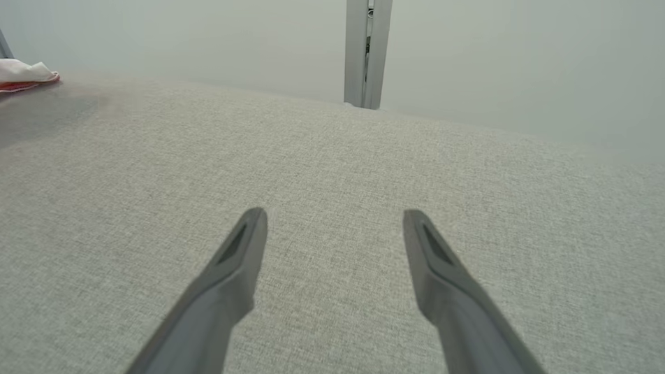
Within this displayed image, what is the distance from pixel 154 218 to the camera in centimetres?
22.4

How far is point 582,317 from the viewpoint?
0.177 m

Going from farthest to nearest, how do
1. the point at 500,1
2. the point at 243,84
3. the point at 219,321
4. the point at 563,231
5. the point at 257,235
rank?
the point at 243,84
the point at 500,1
the point at 563,231
the point at 257,235
the point at 219,321

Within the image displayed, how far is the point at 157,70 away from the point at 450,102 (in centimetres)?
65.5

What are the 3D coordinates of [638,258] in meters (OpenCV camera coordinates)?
(0.188, 0.044, 0.212)

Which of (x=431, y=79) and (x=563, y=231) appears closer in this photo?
(x=563, y=231)

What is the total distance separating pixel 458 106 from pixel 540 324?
0.535m

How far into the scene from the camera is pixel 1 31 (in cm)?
86.7

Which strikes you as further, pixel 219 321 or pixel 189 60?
pixel 189 60

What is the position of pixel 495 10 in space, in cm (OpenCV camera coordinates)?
(25.6, -27.7, 54.6)

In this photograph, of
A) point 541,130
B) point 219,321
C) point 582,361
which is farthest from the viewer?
point 541,130

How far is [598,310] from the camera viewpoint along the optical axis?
0.181 m

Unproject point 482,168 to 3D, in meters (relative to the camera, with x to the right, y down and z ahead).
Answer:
(0.122, -0.016, 0.287)

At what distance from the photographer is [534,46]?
21.95 inches

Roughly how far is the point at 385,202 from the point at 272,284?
9.8cm

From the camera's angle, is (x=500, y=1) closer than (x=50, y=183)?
No

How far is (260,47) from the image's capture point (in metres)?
0.691

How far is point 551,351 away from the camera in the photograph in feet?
0.533

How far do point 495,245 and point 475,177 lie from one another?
0.244 feet

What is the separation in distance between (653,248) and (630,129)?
0.487 meters

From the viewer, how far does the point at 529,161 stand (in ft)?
0.988

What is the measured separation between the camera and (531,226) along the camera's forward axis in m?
0.230

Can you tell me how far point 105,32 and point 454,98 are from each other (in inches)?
30.90
